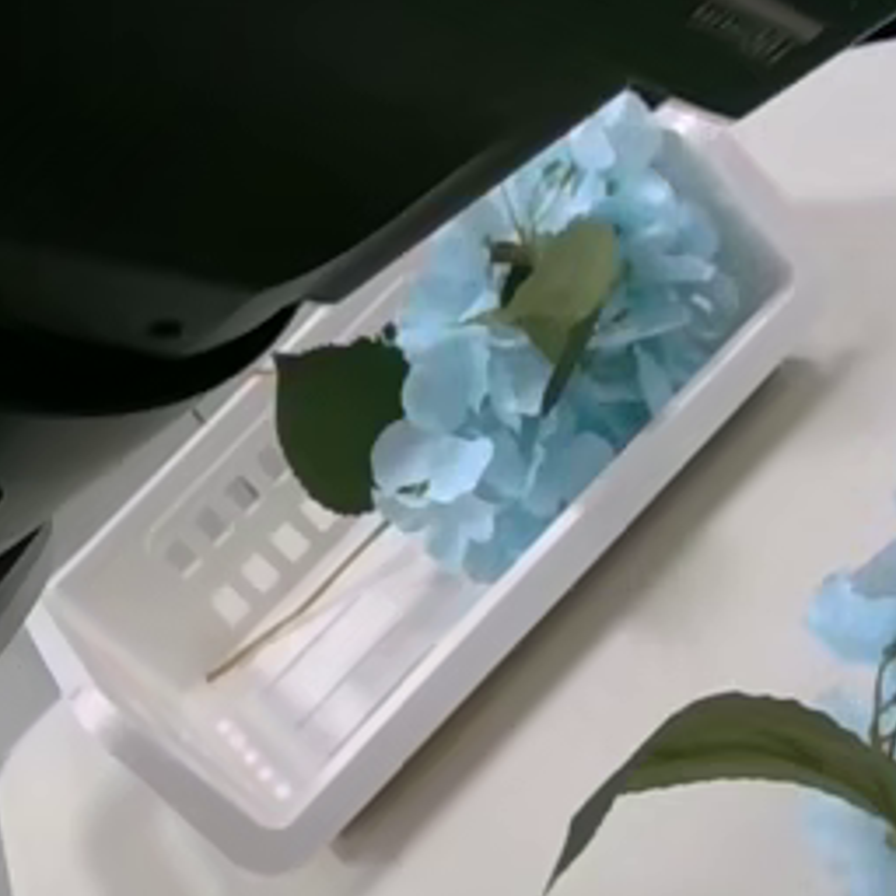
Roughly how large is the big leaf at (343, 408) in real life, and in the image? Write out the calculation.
Actual size ≈ 7.8 cm
Opposite edges: (343, 348), (343, 512)
Apparent size = 512 - 348 = 164 px
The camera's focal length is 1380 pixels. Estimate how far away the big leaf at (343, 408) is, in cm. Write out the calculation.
Distance from the camera = focal length × actual size / apparent size = 1380 × 7.8 / 164 = 65.6 cm
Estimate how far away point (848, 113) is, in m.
0.78
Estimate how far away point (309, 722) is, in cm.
67.0
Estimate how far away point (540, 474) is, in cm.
62.6
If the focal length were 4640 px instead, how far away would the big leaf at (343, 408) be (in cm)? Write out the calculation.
Distance from the camera = focal length × actual size / apparent size = 4640 × 7.8 / 164 = 220.7 cm
